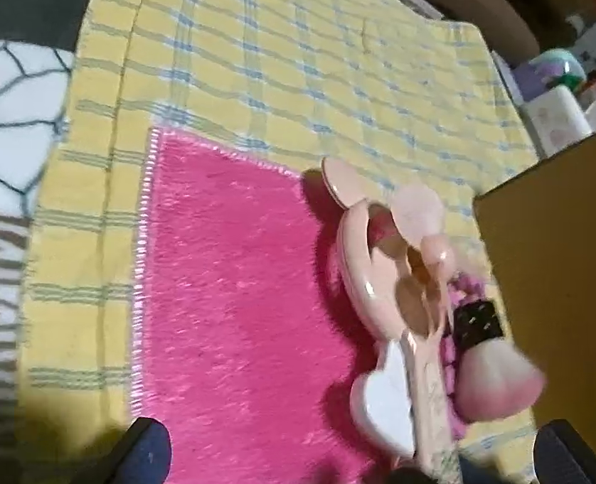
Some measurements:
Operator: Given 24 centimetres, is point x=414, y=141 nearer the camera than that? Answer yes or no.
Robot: no
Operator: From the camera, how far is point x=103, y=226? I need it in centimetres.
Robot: 15.5 centimetres
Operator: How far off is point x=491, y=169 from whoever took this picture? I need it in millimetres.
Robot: 401 millimetres
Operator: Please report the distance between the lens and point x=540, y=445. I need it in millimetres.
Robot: 92 millimetres
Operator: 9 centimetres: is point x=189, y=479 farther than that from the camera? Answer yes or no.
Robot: yes
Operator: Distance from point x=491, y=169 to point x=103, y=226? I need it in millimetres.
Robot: 365 millimetres
